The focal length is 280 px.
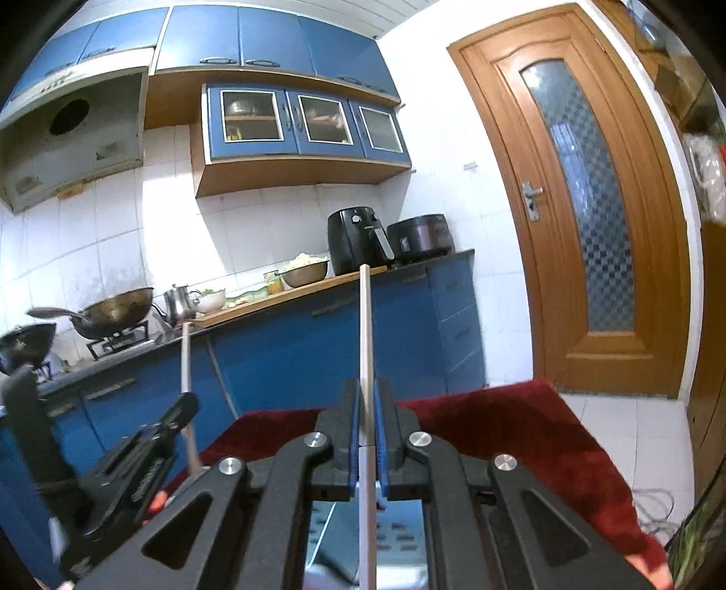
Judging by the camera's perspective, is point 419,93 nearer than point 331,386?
No

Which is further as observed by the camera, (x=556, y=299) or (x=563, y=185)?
(x=556, y=299)

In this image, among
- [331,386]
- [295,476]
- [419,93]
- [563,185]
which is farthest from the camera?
[419,93]

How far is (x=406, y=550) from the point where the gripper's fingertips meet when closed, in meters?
0.150

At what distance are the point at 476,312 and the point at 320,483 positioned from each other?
4.762 ft

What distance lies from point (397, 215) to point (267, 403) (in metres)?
1.335

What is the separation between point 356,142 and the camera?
3.728 feet

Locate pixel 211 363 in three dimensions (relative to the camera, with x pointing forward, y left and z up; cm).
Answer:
(59.0, 36.5, -11.5)

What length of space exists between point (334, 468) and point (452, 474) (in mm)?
33

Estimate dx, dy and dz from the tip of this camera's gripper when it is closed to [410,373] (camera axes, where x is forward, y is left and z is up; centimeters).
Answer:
(90.7, -17.6, -18.4)

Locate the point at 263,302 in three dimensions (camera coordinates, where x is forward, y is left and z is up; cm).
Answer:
(66.0, 24.9, 3.3)

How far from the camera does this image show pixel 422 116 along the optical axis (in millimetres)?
1240

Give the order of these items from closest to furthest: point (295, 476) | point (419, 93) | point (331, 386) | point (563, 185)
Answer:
point (295, 476)
point (331, 386)
point (563, 185)
point (419, 93)

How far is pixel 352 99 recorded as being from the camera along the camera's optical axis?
1.124m

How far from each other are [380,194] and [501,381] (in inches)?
52.70

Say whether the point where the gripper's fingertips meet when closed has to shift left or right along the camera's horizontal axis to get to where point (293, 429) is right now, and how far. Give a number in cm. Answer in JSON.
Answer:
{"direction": "left", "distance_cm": 11.9}

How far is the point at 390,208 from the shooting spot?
1628mm

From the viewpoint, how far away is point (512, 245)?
1.163m

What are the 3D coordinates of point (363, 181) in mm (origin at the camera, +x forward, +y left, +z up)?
(1504, 4, 786)

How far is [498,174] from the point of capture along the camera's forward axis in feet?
3.563

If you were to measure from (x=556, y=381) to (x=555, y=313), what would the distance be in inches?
14.03

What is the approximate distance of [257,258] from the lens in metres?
1.166

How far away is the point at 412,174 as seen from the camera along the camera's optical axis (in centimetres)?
143.2

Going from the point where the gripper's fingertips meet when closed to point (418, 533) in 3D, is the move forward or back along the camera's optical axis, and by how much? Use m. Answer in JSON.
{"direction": "forward", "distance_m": 0.021}

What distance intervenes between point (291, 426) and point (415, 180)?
144.1cm

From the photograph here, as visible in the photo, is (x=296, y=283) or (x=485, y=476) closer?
(x=485, y=476)

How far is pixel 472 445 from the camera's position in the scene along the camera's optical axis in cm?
28.8
